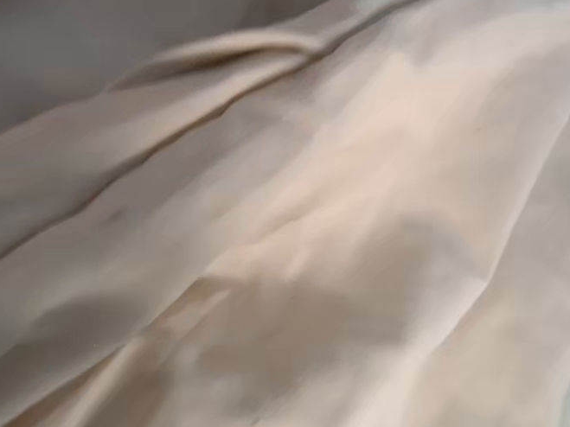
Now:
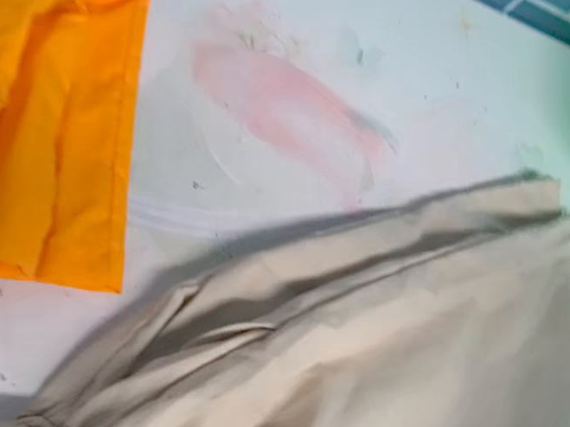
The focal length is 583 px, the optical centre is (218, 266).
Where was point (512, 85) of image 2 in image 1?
out of view
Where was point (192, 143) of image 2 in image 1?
out of view
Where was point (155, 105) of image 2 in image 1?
out of view
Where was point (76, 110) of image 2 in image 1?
out of view
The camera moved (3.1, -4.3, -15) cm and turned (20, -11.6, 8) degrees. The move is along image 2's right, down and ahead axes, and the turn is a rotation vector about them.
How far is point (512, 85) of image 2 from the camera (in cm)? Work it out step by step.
Match in image 1: out of view, so can't triangulate
Depth ≈ 57.7 cm
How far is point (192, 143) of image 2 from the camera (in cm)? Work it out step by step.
Match in image 1: out of view, so can't triangulate
Depth ≈ 39.4 cm
